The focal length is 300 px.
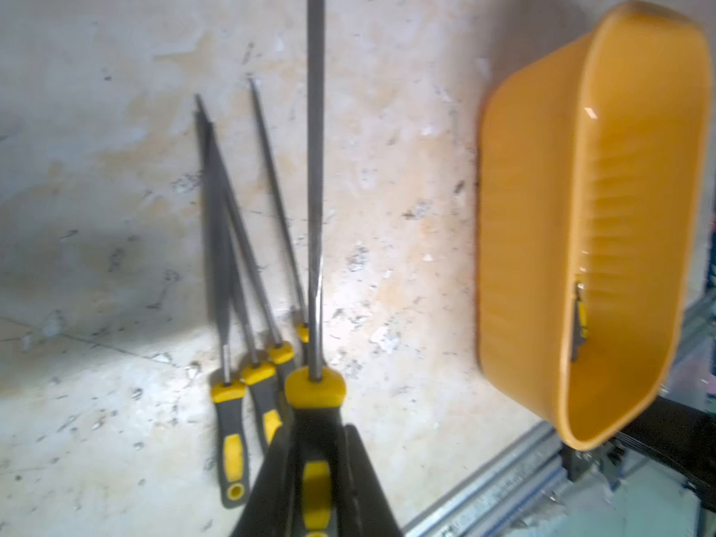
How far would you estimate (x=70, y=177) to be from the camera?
4.18 inches

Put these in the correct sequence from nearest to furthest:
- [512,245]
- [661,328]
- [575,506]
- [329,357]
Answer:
1. [329,357]
2. [512,245]
3. [661,328]
4. [575,506]

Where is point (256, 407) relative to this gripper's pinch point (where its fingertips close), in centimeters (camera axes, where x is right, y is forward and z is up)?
(-4.1, 5.4, -1.6)

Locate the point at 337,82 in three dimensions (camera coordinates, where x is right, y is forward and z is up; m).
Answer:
(-0.012, 0.162, 0.094)

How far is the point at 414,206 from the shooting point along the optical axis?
0.657 ft

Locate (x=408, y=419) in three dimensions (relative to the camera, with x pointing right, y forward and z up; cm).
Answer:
(3.5, 22.2, -10.2)

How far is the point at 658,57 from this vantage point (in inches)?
8.98

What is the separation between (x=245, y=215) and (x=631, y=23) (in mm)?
238

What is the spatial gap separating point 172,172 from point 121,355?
0.08m

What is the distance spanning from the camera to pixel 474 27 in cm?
20.8

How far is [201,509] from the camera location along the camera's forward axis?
150mm

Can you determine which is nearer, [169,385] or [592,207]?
[169,385]

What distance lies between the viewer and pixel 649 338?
10.88 inches

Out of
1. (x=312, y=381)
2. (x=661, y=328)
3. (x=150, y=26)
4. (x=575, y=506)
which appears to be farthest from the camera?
(x=575, y=506)

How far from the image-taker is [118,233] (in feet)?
0.38

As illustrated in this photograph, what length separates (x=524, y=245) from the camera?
20.0cm

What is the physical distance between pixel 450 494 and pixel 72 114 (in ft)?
1.11

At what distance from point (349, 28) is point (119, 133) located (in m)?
0.12

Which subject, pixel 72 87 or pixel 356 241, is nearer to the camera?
pixel 72 87

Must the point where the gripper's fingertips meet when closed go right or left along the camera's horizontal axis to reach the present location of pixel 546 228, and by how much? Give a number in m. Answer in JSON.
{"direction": "right", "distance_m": 0.117}

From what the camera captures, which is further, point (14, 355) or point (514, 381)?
point (514, 381)

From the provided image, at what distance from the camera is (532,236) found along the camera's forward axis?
194 millimetres

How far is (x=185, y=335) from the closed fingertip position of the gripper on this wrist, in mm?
85

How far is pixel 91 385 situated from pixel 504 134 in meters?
0.26

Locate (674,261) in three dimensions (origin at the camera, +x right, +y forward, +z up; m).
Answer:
(0.240, 0.262, 0.005)

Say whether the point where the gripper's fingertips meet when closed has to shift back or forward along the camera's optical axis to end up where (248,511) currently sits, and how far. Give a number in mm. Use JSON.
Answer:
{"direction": "back", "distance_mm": 41}

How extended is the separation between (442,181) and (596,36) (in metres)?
0.09
